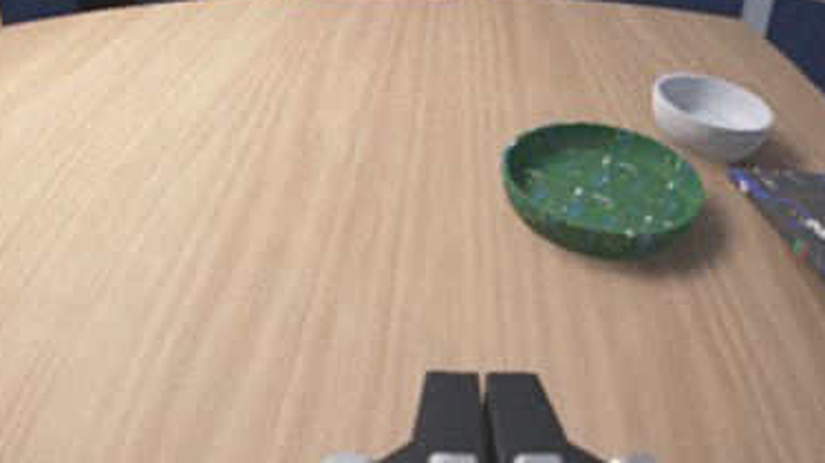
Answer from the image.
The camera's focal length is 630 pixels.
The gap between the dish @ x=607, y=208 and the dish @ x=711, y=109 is 4cm.
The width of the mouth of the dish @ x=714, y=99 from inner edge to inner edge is 10cm.
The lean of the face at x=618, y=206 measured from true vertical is 90 deg.
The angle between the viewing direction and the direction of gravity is 52 deg.
